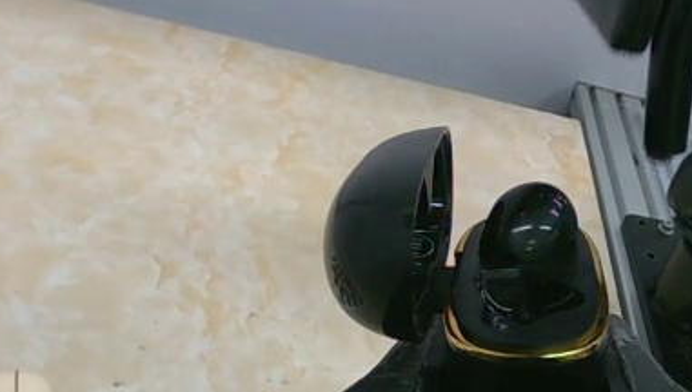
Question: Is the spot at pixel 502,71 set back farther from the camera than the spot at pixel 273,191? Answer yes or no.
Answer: Yes.

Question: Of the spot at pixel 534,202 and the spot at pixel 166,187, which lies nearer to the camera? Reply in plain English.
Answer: Looking at the spot at pixel 534,202 and the spot at pixel 166,187, what sits nearer the lens is the spot at pixel 534,202.

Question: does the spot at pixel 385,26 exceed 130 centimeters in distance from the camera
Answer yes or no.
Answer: No.

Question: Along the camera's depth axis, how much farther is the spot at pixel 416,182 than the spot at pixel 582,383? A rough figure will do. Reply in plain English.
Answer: The additional distance from the camera to the spot at pixel 416,182, beyond the spot at pixel 582,383, is 3 centimeters.

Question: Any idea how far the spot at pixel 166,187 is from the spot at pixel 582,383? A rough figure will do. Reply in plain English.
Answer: The spot at pixel 166,187 and the spot at pixel 582,383 sit about 48 centimeters from each other.

